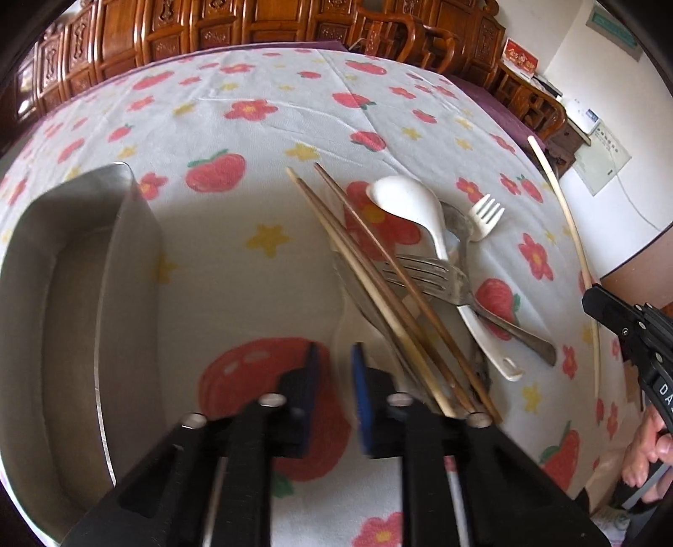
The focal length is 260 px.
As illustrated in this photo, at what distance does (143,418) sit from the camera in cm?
8.1

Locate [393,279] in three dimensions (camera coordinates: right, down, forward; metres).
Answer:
(0.035, -0.004, 0.154)

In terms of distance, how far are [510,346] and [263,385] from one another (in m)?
0.168

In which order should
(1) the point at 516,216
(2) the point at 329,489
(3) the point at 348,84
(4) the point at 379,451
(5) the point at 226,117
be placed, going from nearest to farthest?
(4) the point at 379,451, (2) the point at 329,489, (5) the point at 226,117, (1) the point at 516,216, (3) the point at 348,84

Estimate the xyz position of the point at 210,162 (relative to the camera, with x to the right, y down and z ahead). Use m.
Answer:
(-0.101, -0.099, 0.172)

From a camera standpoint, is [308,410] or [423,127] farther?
[423,127]

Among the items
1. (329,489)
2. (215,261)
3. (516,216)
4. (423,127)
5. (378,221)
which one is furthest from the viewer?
(423,127)

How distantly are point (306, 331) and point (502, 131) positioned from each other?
505 millimetres

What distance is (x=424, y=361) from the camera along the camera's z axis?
13.1 cm

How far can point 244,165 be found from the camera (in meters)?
0.176

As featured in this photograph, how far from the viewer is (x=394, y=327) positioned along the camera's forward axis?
0.448 ft

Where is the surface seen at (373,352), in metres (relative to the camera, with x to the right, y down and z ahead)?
(0.020, 0.035, 0.135)

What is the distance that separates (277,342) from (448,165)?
23.7 cm

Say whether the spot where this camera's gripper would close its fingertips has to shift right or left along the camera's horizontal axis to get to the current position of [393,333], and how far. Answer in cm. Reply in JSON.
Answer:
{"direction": "right", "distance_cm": 3.1}

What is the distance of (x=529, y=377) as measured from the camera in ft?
0.483

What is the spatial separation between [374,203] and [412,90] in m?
0.322

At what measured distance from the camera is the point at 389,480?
4.21 inches

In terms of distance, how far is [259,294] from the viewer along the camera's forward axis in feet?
0.451

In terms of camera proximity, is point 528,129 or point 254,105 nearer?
point 254,105

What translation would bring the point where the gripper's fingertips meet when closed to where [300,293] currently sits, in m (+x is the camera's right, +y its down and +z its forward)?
(-0.020, -0.031, 0.012)

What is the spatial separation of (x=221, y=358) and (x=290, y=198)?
11.2cm

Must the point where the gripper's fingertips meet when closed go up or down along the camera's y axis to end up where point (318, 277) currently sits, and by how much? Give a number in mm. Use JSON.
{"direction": "up", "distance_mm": 40}

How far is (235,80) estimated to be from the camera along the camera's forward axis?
24.6cm

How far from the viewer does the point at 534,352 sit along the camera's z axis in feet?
0.515

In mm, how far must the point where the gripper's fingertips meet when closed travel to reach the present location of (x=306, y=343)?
16

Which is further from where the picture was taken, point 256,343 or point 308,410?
point 256,343

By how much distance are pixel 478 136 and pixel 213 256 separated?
0.381 metres
